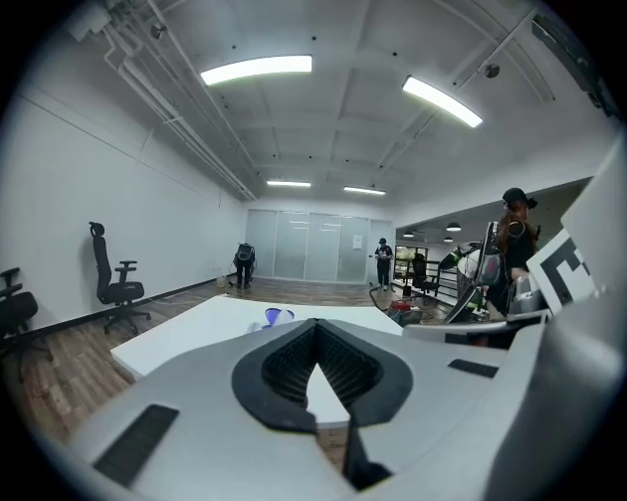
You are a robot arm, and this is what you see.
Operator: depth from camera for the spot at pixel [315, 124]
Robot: 2.54 m
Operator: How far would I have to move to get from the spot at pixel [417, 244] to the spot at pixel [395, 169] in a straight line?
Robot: 3.36 m
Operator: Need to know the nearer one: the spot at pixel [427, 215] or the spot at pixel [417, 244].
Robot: the spot at pixel [427, 215]
